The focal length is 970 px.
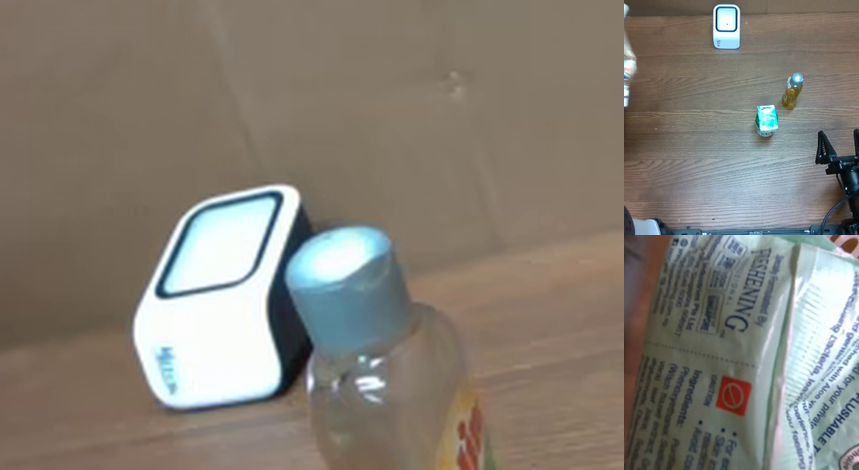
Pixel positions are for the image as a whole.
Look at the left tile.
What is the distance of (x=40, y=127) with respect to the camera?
0.737 m

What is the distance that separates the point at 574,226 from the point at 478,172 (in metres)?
0.072

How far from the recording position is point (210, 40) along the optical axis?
0.661m

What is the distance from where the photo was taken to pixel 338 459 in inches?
11.28

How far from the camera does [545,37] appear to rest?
0.581 metres

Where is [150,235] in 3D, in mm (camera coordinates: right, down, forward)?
(-111, 1, 744)

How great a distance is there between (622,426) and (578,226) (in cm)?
22.7

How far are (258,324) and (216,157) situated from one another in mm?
176

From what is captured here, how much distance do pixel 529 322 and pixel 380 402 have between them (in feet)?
0.947

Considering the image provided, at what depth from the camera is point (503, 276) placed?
0.611 m

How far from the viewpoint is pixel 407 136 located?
0.640 metres

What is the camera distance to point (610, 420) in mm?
427

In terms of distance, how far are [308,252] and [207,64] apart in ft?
1.363

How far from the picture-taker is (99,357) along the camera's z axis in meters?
0.743

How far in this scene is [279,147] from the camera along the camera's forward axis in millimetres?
677

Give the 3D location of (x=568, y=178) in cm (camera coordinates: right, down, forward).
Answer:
(16.7, -3.7, 61.2)

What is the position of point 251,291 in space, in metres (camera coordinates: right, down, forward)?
(-0.030, 0.032, 0.568)

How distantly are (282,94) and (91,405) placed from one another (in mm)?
236

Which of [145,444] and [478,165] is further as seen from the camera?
[478,165]
